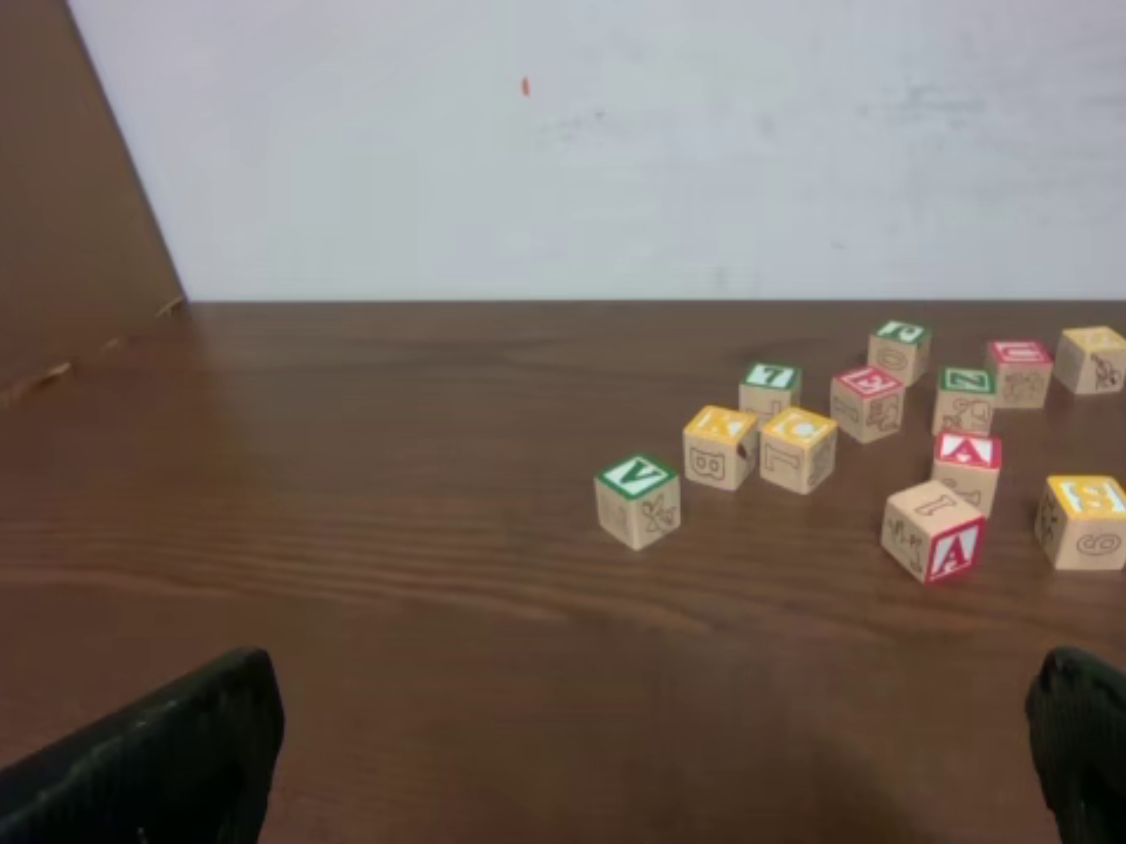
1. For a 3 cm opening, is the cube at pixel (932, 523) narrow enough? (yes/no)
No
2. camera to the cube at pixel (932, 523) distance pls
Answer in centimetres. Answer in a sentence.
It's roughly 32.2 cm from the lens.
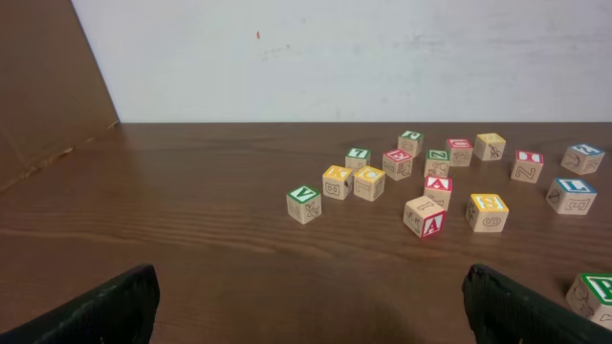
3. camera to the cube at pixel (424, 213) distance pls
Answer in centimetres. Answer in a sentence.
It's roughly 32.2 cm from the lens.
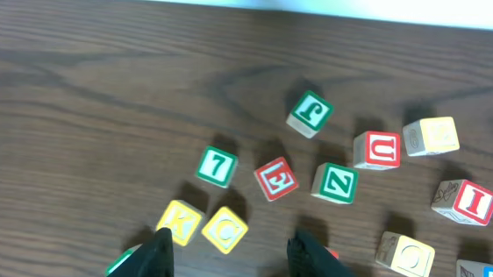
4. camera to the yellow cube at pixel (225, 230) distance pls
Answer in centimetres. Answer in a sentence.
It's roughly 24.4 cm from the lens.
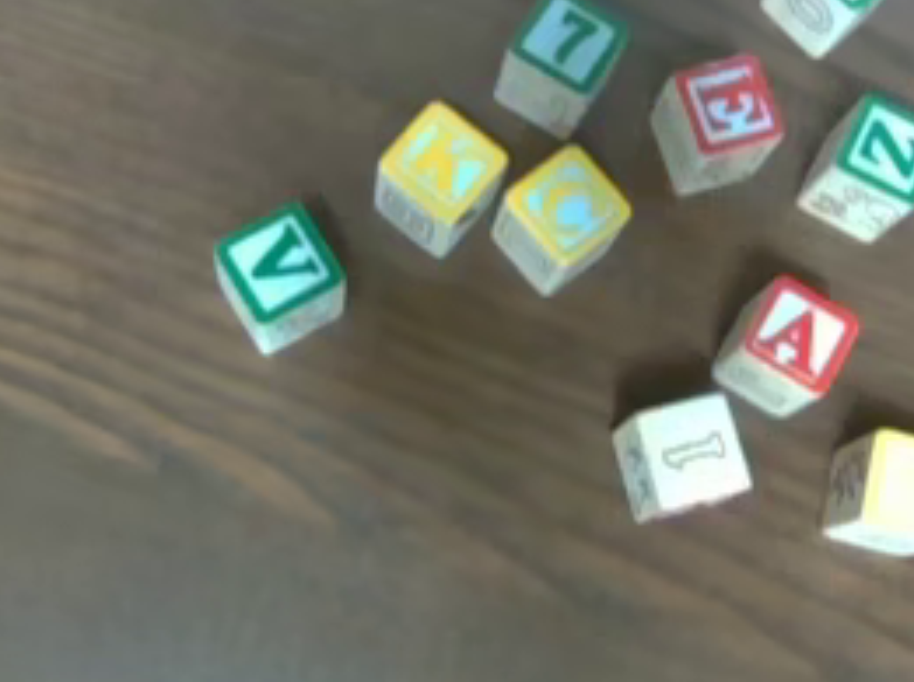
5. camera to the yellow cube at pixel (439, 173) distance pls
Answer in centimetres. Answer in a sentence.
It's roughly 34.9 cm from the lens.
